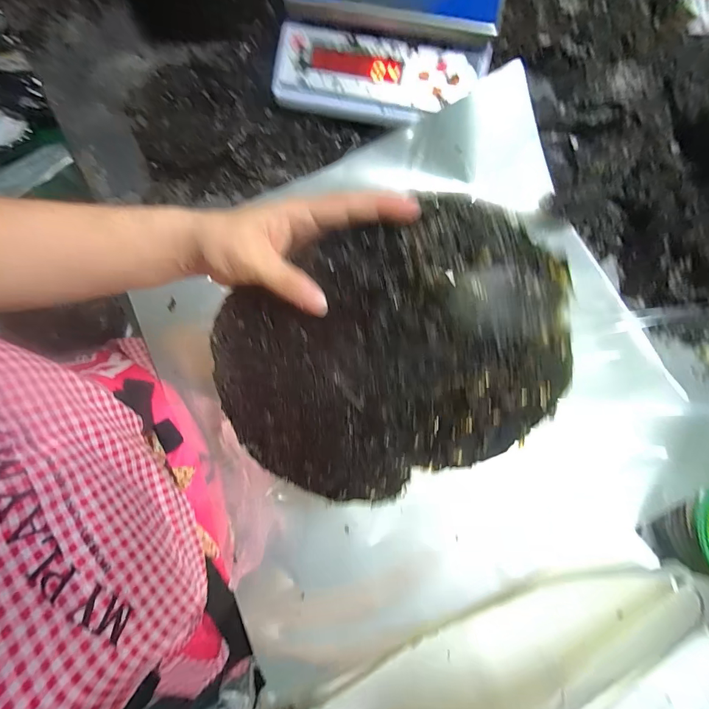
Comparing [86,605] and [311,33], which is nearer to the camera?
[86,605]

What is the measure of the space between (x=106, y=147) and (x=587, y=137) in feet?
2.285

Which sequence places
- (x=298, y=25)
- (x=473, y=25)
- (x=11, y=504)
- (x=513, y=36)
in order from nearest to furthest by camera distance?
(x=11, y=504), (x=473, y=25), (x=298, y=25), (x=513, y=36)

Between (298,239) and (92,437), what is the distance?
7.96 inches

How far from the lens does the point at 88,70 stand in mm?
561

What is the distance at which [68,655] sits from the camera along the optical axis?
0.608 ft

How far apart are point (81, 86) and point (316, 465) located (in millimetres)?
677

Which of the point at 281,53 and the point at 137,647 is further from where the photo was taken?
the point at 281,53

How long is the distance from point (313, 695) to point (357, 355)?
38.2cm

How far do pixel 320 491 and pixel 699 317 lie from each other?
20.37 inches

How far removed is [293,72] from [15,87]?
120.3 centimetres

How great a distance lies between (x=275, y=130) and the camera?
0.536m

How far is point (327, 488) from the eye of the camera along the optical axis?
31.5 cm

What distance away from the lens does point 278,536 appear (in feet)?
1.586

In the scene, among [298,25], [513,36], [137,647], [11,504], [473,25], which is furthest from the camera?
[513,36]

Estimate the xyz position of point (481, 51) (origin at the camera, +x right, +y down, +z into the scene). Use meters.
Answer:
(0.162, -0.387, 0.468)

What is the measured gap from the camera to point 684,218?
46.6 centimetres

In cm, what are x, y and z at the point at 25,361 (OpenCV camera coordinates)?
(-21.5, 0.5, 24.0)

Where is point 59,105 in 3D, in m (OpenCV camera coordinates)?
(-0.451, -0.382, 0.561)

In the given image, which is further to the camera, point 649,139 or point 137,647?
point 649,139

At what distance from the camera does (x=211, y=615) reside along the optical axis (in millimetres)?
385

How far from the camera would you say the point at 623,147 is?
1.540 feet

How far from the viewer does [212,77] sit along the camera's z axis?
564 millimetres
